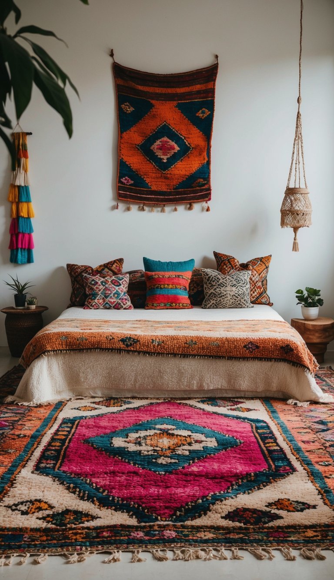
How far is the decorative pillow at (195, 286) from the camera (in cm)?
466.0
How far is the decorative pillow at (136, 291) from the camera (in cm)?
463.3
